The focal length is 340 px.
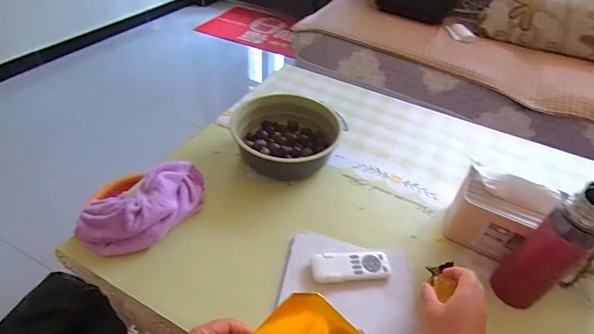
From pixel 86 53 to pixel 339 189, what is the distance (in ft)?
7.188

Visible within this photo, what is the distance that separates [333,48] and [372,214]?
0.981 metres

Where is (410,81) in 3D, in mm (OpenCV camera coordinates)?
(443, -335, 1341)

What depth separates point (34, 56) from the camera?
1853mm

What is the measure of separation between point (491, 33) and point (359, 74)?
659 mm

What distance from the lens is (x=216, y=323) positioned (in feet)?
1.462

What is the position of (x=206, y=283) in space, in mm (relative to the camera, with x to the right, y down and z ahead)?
(-157, 200, 593)

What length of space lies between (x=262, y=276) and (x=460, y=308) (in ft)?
1.081

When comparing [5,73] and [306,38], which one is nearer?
[306,38]

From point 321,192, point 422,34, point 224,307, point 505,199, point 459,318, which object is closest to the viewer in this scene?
point 459,318

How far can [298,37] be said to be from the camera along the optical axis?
149.3 centimetres

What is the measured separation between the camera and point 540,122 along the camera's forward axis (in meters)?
1.199

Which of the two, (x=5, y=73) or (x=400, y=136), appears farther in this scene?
(x=5, y=73)

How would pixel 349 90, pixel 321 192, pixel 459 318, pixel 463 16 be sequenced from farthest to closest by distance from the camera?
1. pixel 463 16
2. pixel 349 90
3. pixel 321 192
4. pixel 459 318

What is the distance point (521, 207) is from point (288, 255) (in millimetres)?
371

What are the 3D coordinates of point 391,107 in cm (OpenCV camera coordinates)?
(25.5, -16.0, 92.5)

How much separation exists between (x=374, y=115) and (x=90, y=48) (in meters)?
2.052

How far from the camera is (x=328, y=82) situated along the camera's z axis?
0.985m

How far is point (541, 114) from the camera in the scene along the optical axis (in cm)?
119.2

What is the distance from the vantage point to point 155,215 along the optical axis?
0.553 m

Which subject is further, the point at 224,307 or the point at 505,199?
the point at 224,307

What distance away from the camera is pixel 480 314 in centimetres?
41.1

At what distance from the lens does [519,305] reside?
20.30 inches
